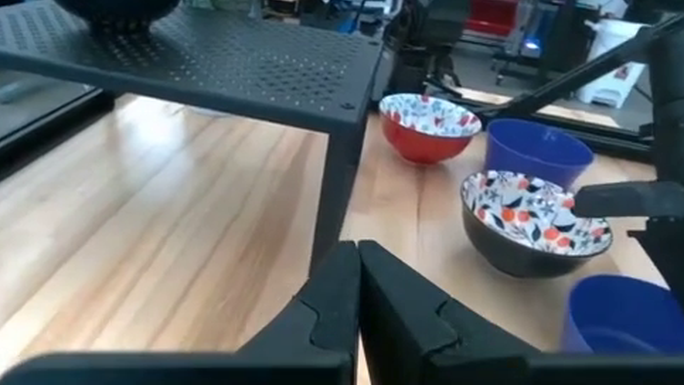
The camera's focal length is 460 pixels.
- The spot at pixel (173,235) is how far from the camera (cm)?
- 36.6 cm
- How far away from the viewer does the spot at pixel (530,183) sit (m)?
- 0.433 m
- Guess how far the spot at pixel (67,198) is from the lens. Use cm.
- 38.2 cm
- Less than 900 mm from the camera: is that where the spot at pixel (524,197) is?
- yes
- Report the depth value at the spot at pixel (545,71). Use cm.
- 362.8 cm
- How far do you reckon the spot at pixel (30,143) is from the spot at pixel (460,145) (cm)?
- 44.2 cm
